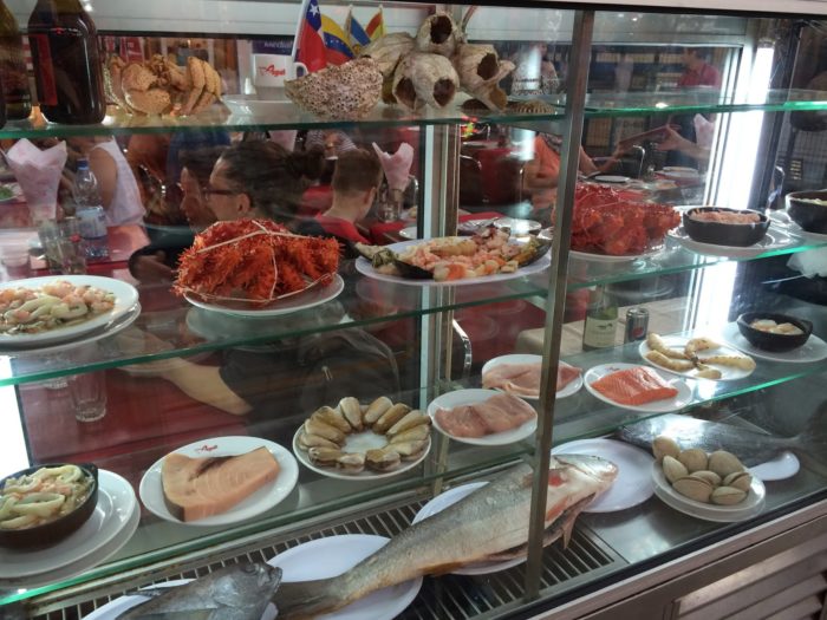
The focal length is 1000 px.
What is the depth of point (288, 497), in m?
1.812
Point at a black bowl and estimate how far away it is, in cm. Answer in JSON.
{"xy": [724, 229], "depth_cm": 208.5}
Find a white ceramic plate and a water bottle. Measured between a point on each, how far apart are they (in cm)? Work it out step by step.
White ceramic plate: pixel (481, 280), depth ≈ 183.4 cm
Water bottle: pixel (90, 213), depth ≈ 233.0 cm
Offset across the image ≈ 89.3 cm
Depth offset = 233.0 - 183.4 = 49.6 cm
Distance = sqrt(offset across the image^2 + depth offset^2) = sqrt(89.3^2 + 49.6^2) = 102.2 cm
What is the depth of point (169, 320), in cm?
169.5
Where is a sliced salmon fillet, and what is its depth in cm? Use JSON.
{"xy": [214, 481], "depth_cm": 179.8}
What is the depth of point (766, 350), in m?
2.366
